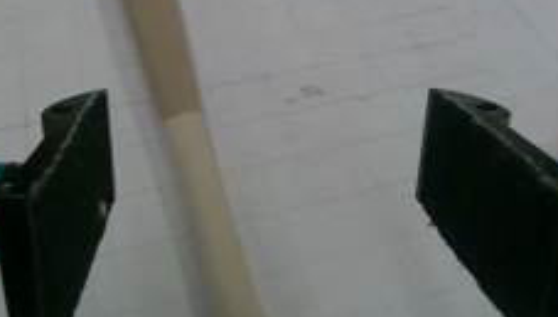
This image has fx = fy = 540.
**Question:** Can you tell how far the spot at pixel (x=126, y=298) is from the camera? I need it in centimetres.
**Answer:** approximately 16.5 cm

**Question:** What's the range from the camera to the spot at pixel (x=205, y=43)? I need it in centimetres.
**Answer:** approximately 22.4 cm

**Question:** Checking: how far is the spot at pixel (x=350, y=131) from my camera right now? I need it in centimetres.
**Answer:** approximately 20.9 cm

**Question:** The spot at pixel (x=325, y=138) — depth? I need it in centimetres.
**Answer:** approximately 20.6 cm

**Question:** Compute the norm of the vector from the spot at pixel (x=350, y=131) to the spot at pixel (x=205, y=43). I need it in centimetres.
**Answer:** approximately 7.2 cm

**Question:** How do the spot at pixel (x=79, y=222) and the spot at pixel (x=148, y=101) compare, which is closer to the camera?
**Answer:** the spot at pixel (x=79, y=222)

